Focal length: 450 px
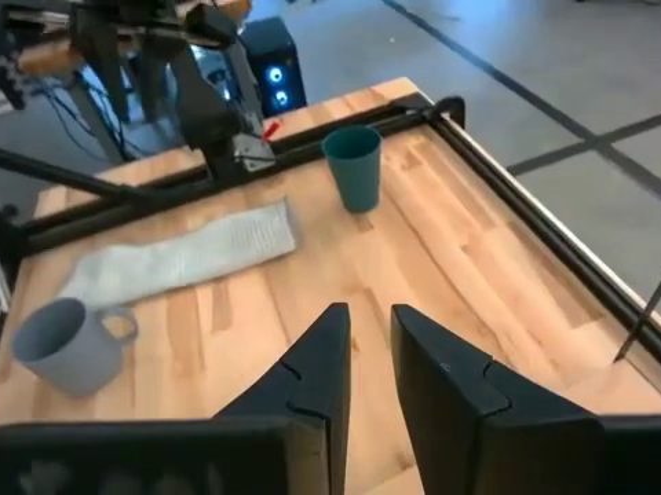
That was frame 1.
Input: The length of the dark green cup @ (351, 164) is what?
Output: 0.121 metres
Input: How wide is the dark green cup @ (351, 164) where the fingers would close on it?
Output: 0.066 metres
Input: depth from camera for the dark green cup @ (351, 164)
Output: 0.597 metres
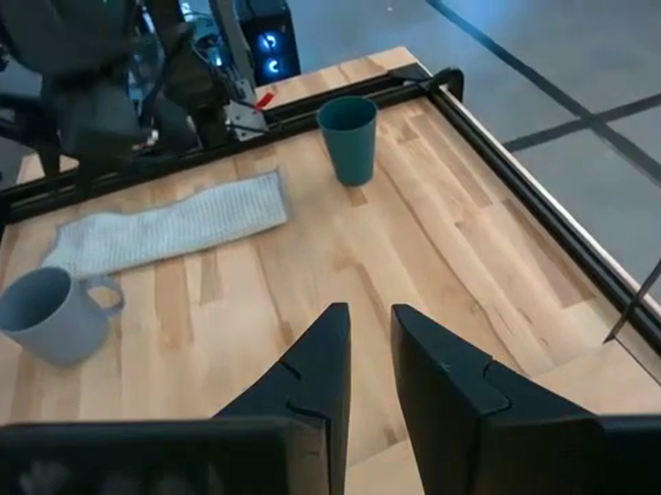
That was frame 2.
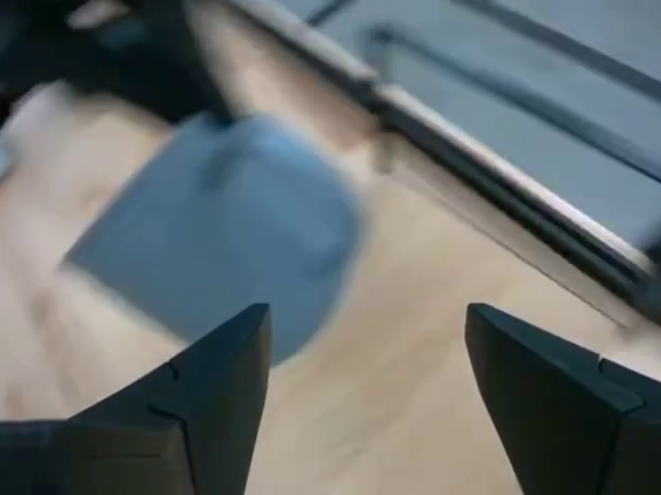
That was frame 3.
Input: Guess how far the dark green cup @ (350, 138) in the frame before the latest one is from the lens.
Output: 0.581 metres
